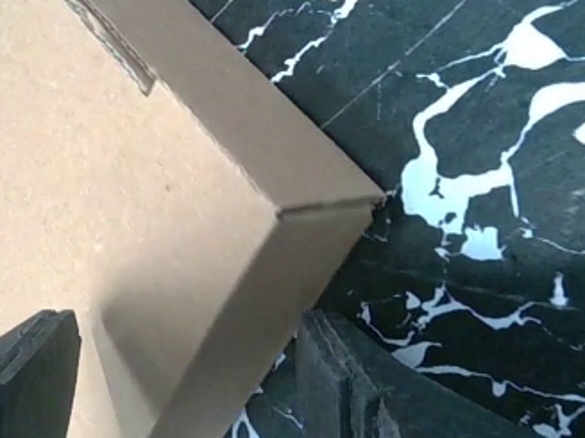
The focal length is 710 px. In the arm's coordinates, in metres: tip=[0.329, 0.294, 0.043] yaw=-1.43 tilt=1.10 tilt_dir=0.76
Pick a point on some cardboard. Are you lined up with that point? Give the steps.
Cardboard: pixel (122, 176)
Spot straight below the gripper: (183, 323)
Offset right in the picture ≈ -0.009 m
Offset up in the picture ≈ 0.031 m
Picture right, in the arm's axes = (cos(yaw), sin(yaw)) = (cos(-1.43), sin(-1.43)) = (0.140, -0.990)
Picture up, in the arm's axes = (-sin(yaw), cos(yaw)) = (0.990, 0.140)
Move = offset right × picture right + offset up × picture up = -0.009 × (0.140, -0.990) + 0.031 × (0.990, 0.140) = (0.029, 0.013) m
New position = tip + move = (0.329, 0.294) + (0.029, 0.013) = (0.358, 0.307) m
Distance to move = √(0.029² + 0.013²) = 0.032 m
Lined up (within 0.02 m)? 0.032 ≥ 0.02, so no
